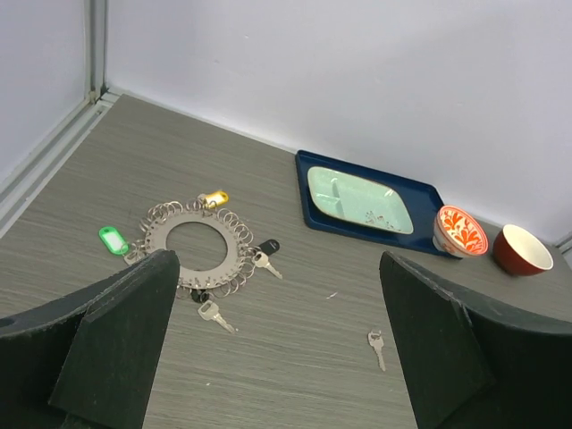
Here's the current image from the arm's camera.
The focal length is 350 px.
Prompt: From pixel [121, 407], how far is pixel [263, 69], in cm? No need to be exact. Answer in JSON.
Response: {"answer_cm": 64}

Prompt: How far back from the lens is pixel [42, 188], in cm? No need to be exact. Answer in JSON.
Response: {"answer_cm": 46}

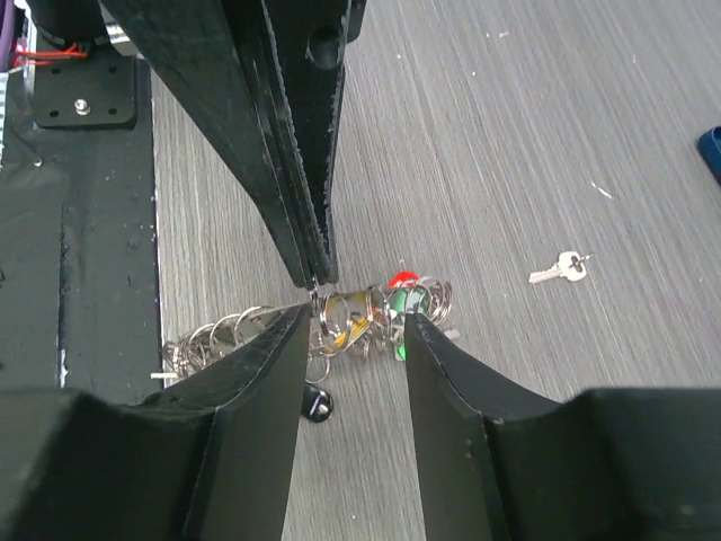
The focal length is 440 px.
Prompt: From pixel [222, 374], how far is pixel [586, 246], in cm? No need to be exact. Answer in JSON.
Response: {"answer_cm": 35}

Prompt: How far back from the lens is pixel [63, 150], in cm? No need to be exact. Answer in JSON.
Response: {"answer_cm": 32}

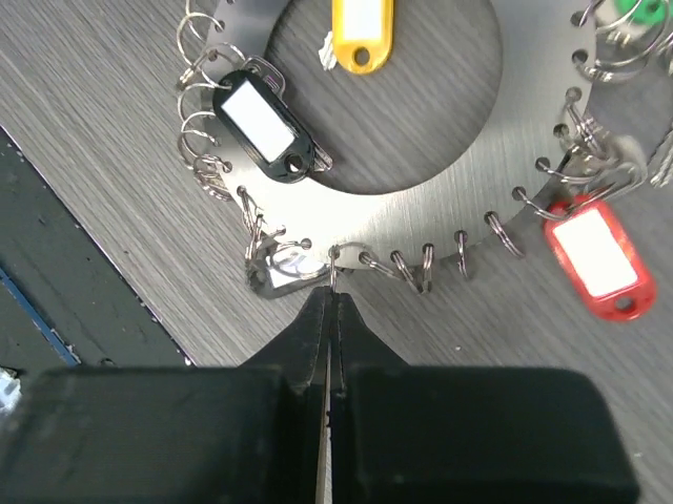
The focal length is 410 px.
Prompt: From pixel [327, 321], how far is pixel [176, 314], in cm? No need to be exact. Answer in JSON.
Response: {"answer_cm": 12}

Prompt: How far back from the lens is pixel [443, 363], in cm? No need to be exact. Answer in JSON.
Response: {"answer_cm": 17}

